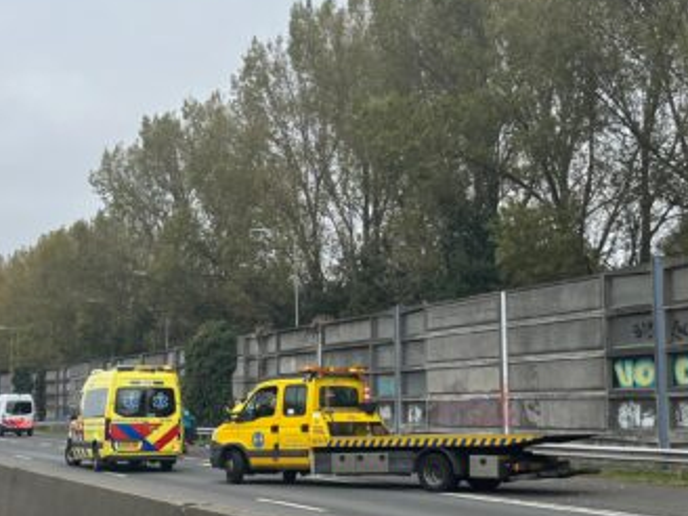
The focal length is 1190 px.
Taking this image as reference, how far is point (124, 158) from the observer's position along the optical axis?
7781 centimetres

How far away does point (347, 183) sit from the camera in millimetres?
58792

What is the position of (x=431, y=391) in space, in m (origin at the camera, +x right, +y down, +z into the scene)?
(2.34, 3.57, 31.84)

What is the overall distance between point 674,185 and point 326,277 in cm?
2517

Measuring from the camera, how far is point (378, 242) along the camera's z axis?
5808 cm

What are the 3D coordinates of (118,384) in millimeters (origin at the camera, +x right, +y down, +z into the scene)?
(-5800, 3273, 30927)

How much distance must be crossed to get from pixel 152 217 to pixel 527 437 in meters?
58.7

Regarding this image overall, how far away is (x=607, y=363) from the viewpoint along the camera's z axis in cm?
2548

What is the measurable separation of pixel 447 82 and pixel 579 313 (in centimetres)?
2509

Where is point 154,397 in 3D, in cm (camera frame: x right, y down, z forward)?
(-493, 364, 3122)

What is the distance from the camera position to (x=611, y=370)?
83.2ft

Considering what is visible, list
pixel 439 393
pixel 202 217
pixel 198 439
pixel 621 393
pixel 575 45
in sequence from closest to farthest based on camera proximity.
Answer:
pixel 621 393
pixel 439 393
pixel 575 45
pixel 198 439
pixel 202 217

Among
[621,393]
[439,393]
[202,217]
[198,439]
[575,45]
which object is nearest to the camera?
[621,393]

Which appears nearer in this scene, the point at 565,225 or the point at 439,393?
the point at 439,393

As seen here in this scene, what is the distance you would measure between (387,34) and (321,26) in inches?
292

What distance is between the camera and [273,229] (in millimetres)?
59993

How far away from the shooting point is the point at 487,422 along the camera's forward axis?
29397 millimetres

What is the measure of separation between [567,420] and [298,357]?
15240 mm

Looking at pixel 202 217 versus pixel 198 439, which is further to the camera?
pixel 202 217

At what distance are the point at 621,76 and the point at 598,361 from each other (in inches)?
634

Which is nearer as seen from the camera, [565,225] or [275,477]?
[275,477]

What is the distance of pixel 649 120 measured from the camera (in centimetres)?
3977

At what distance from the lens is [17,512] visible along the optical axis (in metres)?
12.7
